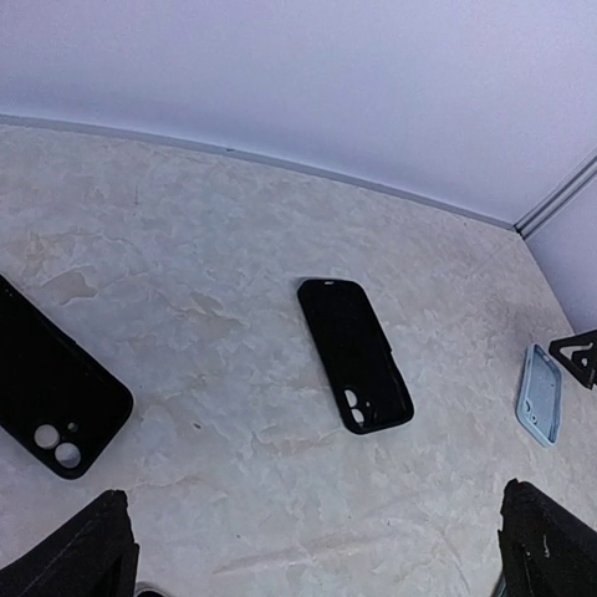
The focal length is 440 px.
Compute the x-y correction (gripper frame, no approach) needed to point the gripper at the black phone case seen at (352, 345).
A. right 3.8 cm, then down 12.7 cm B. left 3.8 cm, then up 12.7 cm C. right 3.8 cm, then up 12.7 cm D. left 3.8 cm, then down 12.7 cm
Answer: A
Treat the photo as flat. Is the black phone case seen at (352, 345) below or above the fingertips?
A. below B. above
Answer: B
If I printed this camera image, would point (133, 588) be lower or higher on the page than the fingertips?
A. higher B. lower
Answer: B
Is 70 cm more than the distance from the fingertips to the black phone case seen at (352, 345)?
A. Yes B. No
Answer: A
